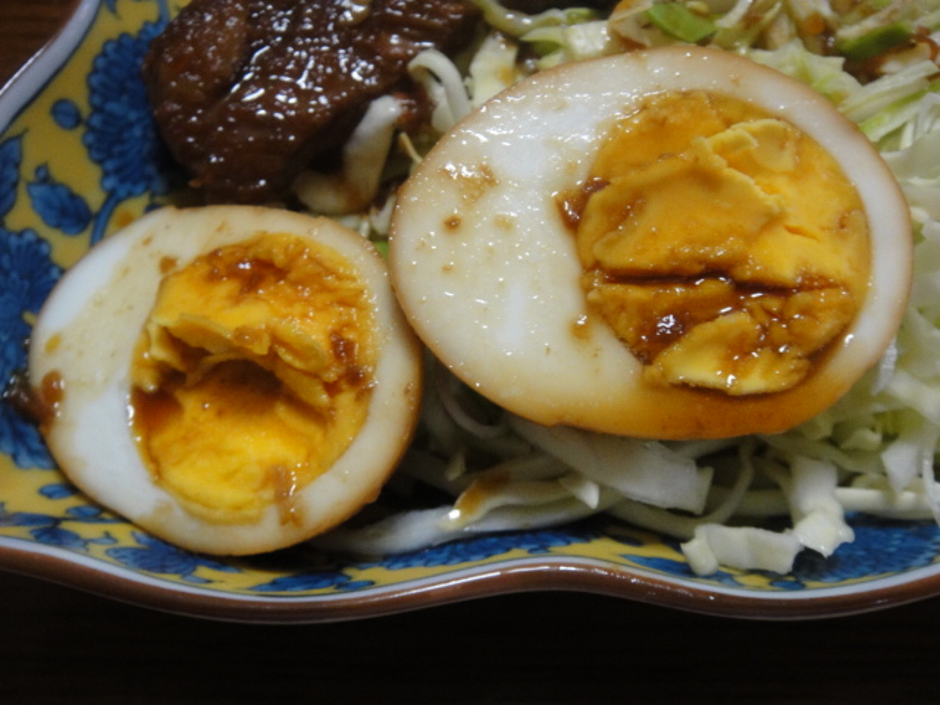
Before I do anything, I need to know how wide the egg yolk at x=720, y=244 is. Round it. 3 cm
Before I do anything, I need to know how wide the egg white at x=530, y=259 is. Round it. 4 cm
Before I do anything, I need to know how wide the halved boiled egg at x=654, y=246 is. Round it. 4 cm
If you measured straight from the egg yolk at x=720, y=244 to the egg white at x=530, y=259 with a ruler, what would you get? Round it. 2 cm
